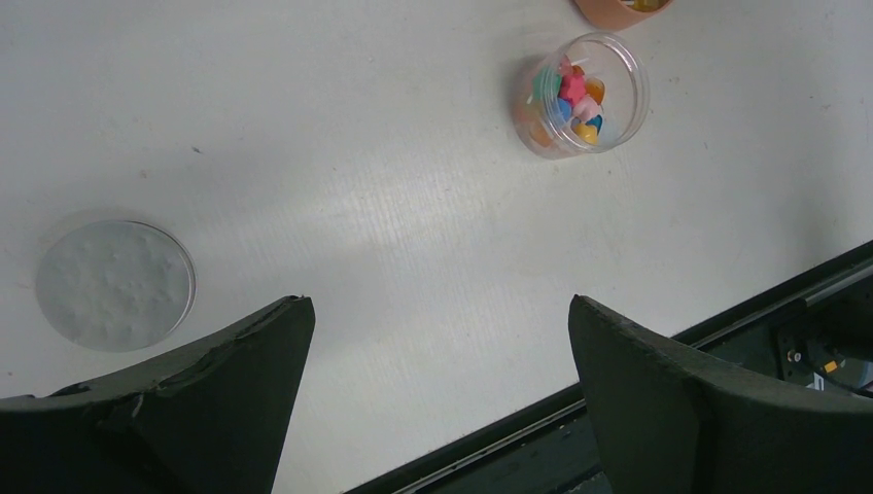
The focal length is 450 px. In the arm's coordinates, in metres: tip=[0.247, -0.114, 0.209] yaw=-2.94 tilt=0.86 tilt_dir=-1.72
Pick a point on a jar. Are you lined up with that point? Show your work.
Jar: pixel (595, 59)
Going straight down, the gripper lands at: (345, 256)
Error right in the picture ≈ 0.187 m
Error up in the picture ≈ 0.153 m
Picture right, in the arm's axes = (cos(yaw), sin(yaw)) = (cos(-2.94), sin(-2.94)) = (-0.980, -0.200)
Picture up, in the arm's axes = (-sin(yaw), cos(yaw)) = (0.200, -0.980)
Move = error right · picture right + error up · picture up = 0.187 · (-0.980, -0.200) + 0.153 · (0.200, -0.980) = (-0.153, -0.187) m
Target = tip + move = (0.247, -0.114) + (-0.153, -0.187) = (0.094, -0.301) m
Distance to move = √((-0.153)² + (-0.187)²) = 0.242 m
Lined up (within 0.02 m)? 0.242 ≥ 0.02, so no
